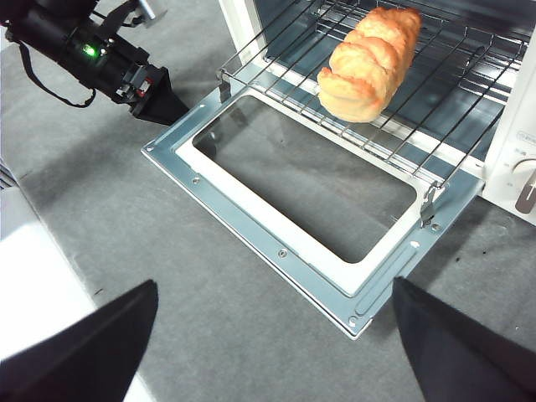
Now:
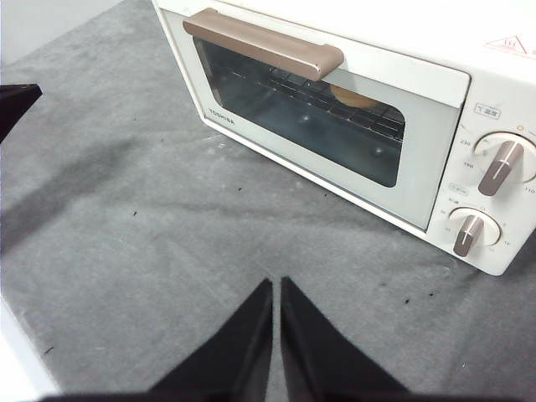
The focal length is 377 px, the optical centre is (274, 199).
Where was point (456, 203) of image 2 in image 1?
[523, 155]
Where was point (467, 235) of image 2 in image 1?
[534, 189]
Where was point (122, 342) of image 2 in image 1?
[167, 286]
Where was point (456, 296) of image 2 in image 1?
[513, 257]
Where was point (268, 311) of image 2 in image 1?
on the gripper
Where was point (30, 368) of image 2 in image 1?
[81, 307]
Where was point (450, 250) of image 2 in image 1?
[511, 207]
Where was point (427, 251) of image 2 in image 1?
[483, 210]
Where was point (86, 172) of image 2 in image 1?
[130, 123]
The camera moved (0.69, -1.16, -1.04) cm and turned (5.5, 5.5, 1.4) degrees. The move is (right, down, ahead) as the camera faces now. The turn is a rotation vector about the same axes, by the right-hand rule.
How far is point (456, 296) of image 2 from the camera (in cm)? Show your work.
Match in image 1: (513, 257)
Lens distortion: small
With the camera's turn undone = (513, 257) rotated by (-5.5, -5.5, -1.4) degrees = (470, 285)
Parallax in x = 470 − 456 = 14 px
Pixels from centre = 470 − 274 = 196 px
Depth = (focal length × move right − pixels from centre × move ahead) / parallax = (377 × 0.69 − 196 × (-1.04)) / 14 = (260.13 − (-203.84)) / 14 = 463.97 / 14 = 33.1 cm
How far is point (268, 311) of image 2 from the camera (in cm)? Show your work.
Match in image 1: it moves with the camera, so can't triangulate
Estimated depth ≈ 10.1 cm
